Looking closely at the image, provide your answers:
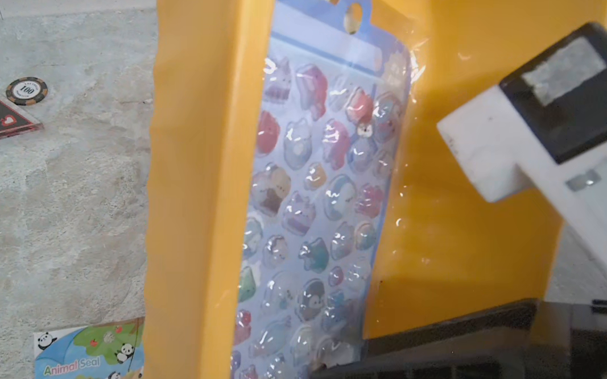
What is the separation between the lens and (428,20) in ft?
0.621

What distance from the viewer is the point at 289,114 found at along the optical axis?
0.427 feet

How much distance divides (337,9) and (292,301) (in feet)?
0.326

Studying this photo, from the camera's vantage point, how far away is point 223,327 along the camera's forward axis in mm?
66

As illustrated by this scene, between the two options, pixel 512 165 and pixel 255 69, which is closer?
pixel 255 69

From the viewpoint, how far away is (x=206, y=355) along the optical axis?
0.064m

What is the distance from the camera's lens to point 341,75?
0.144 meters

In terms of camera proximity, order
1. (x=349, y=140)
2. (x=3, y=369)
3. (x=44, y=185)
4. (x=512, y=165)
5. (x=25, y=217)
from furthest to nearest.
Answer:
(x=44, y=185) → (x=25, y=217) → (x=3, y=369) → (x=349, y=140) → (x=512, y=165)

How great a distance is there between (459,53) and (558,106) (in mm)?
68

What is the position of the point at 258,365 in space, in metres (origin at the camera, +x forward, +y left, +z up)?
(0.144, 0.018, -0.063)

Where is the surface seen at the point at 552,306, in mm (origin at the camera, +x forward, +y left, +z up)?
(146, -77, -36)

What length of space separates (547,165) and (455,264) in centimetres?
8.1

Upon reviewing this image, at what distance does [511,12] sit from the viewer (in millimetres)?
179

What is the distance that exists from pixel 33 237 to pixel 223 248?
262 millimetres

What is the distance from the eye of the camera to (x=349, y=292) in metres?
0.173

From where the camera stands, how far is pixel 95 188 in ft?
0.938

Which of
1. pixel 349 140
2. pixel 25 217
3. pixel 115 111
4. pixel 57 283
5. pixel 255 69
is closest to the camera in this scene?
pixel 255 69

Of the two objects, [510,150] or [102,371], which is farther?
[102,371]

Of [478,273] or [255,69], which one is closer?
[255,69]

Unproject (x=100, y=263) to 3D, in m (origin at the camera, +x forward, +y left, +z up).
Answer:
(0.251, 0.147, -0.051)

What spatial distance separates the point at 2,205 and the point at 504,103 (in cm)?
31.7

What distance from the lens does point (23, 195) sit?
0.264 metres

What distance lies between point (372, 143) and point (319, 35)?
1.91 inches
